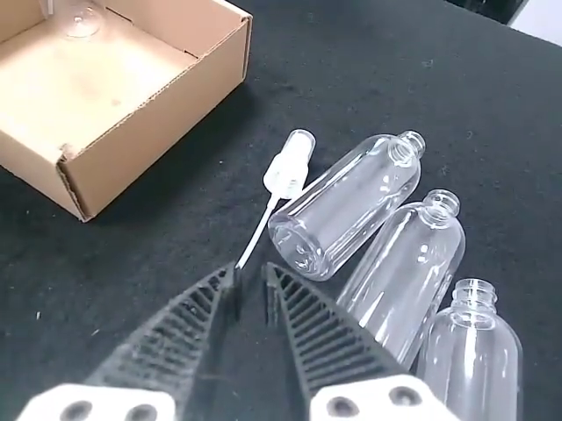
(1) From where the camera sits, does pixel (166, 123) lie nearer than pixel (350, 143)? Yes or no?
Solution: Yes.
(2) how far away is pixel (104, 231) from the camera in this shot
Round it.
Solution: That's 20 cm.
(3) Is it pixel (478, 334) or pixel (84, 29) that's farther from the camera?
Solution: Pixel (84, 29) lies farther out.
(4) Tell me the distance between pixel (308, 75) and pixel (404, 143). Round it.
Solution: Somewhere around 9 cm.
